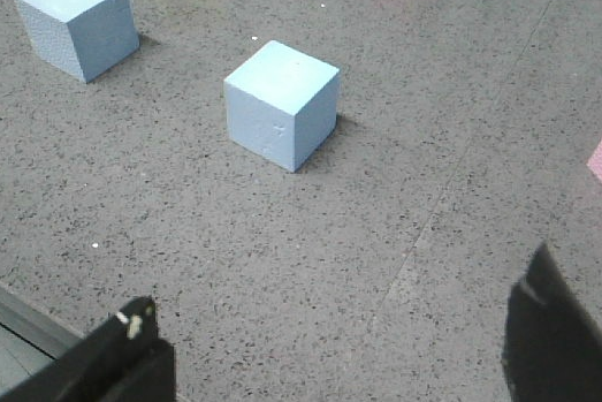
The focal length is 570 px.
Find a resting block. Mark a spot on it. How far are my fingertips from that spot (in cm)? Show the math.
Where the fingertips would meet: at (337, 334), depth ≈ 11.7 cm
Resting block: at (282, 93), depth ≈ 38.3 cm
Forward = object depth - fingertip depth = 38.3 - 11.7 = 26.6 cm
Right of the fingertips ≈ -3.1 cm
Down from the fingertips ≈ -9.0 cm
Distance = √(forward² + right² + down²) = √(26.6² + (-3.1)² + (-9.0)²) = 28.3 cm
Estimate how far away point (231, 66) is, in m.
0.491
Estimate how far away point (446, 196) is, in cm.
41.0
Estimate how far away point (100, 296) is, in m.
0.344
